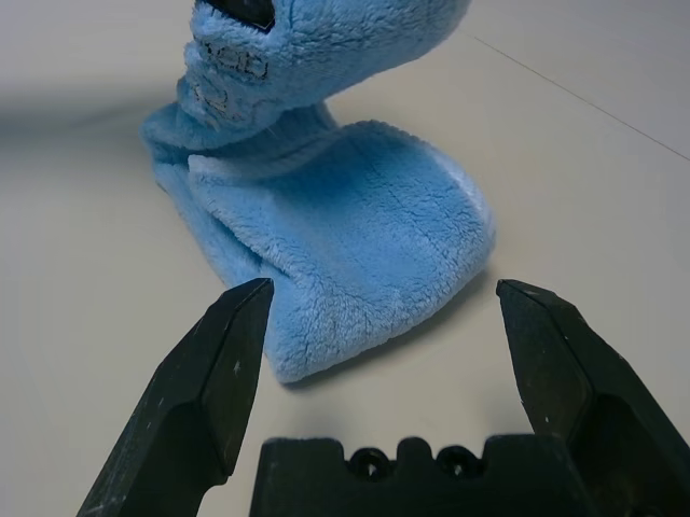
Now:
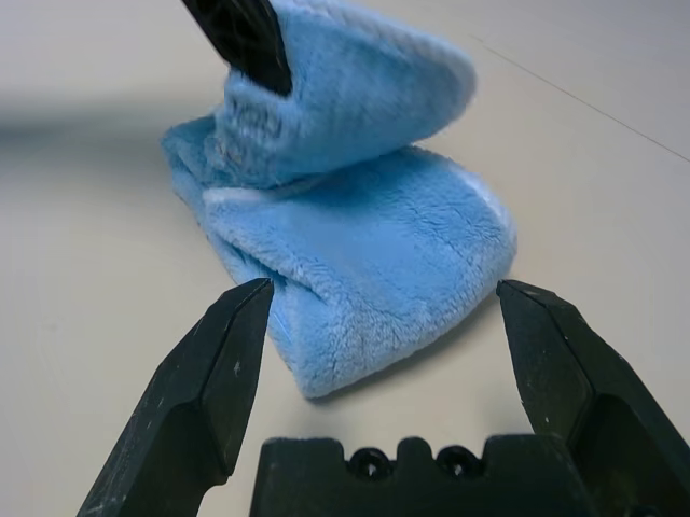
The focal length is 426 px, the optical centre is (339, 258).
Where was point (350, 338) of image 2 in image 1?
[322, 321]
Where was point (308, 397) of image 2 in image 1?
[283, 382]
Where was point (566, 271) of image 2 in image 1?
[542, 265]
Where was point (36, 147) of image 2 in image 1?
[20, 136]
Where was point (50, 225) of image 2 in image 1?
[32, 214]
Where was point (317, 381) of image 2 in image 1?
[290, 364]
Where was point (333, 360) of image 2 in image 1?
[305, 342]
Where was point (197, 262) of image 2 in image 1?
[179, 251]
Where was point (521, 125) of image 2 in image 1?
[504, 122]
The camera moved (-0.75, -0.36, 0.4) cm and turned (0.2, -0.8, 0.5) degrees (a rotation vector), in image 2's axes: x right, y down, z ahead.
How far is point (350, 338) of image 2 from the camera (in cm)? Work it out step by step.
In image 1: (322, 321)
Lens distortion: small
Without the rotation = (322, 321) rotated by (-0.2, 0.8, -0.5) degrees = (329, 323)
Shift in x = 329 - 350 = -21 px
Pixels from centre = 329 - 339 = -10 px
Depth = (focal length * move right - pixels from centre * move ahead) / shift = (426 * (-0.75) - (-10) * 0.4) / (-21) = (-319.5 - (-4)) / (-21) = -315.5 / (-21) = 15.0 cm
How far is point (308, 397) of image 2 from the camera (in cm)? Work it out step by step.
In image 1: (283, 382)
Lens distortion: small
Without the rotation = (283, 382) rotated by (-0.2, 0.8, -0.5) degrees = (290, 384)
Shift in x = 290 - 308 = -18 px
Pixels from centre = 290 - 339 = -49 px
Depth = (focal length * move right - pixels from centre * move ahead) / shift = (426 * (-0.75) - (-49) * 0.4) / (-18) = (-319.5 - (-19.6)) / (-18) = -299.9 / (-18) = 16.7 cm
